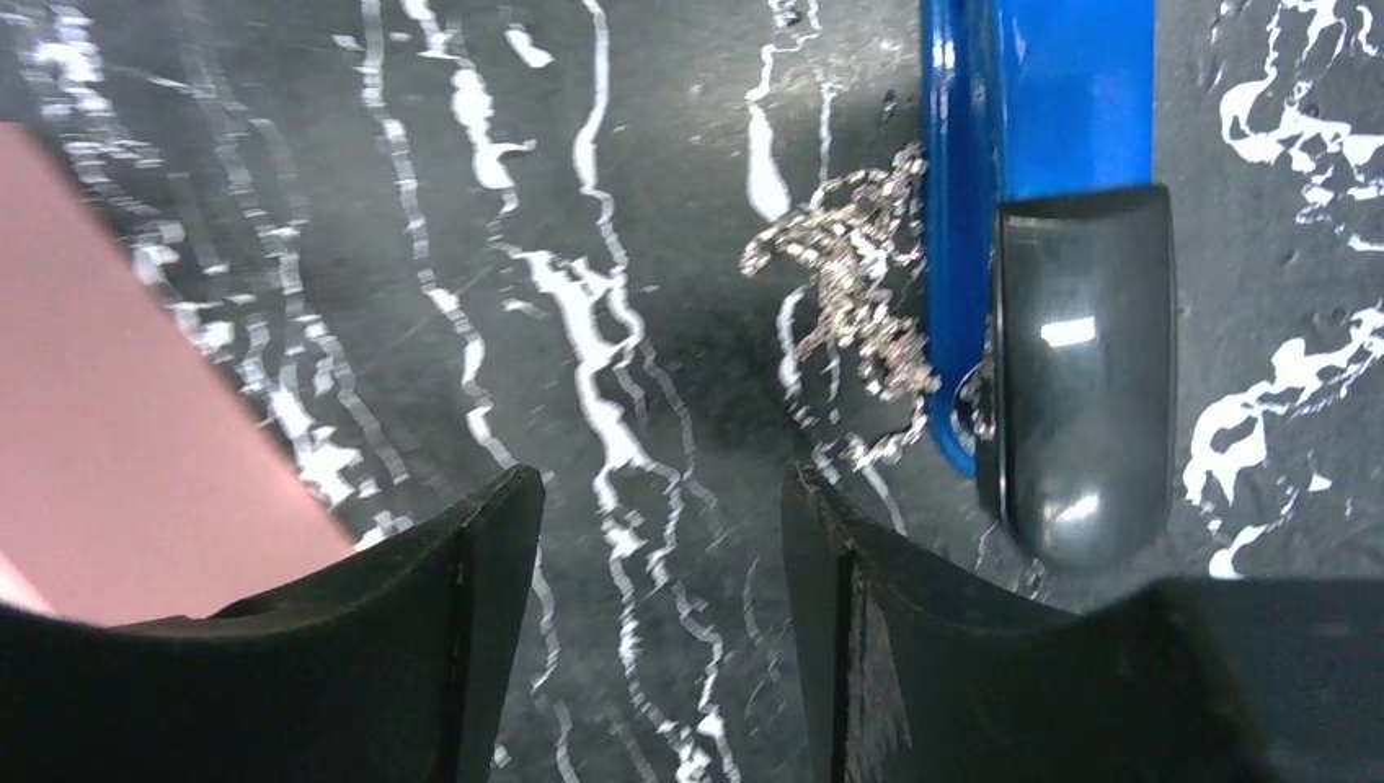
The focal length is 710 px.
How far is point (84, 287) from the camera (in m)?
0.19
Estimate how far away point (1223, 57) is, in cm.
14.1
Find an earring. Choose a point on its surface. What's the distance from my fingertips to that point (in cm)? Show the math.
Where the fingertips would meet: at (655, 482), depth ~ 14.9 cm
Earring: at (849, 286), depth ~ 16.9 cm
Ahead = object depth - fingertip depth = 16.9 - 14.9 = 2.0 cm
Right of the fingertips ~ 4.5 cm
Down from the fingertips ~ -4.4 cm
Distance = sqrt(ahead**2 + right**2 + down**2) = sqrt(2.0**2 + 4.5**2 + (-4.4)**2) = 6.6 cm
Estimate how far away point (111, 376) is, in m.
0.19
